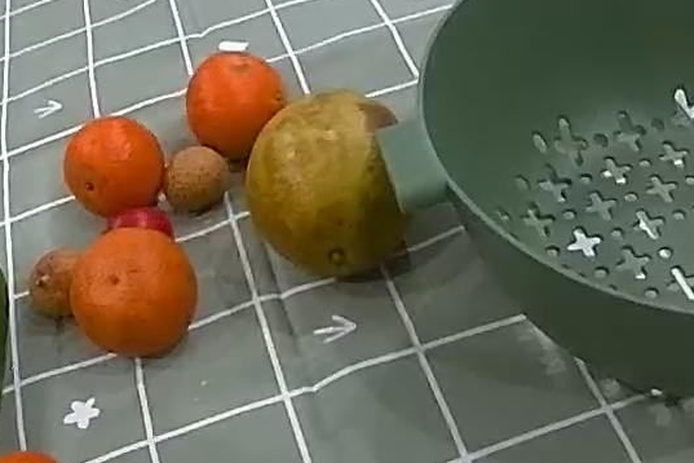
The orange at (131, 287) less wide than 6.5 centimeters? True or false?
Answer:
True
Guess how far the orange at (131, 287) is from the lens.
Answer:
32.4 centimeters
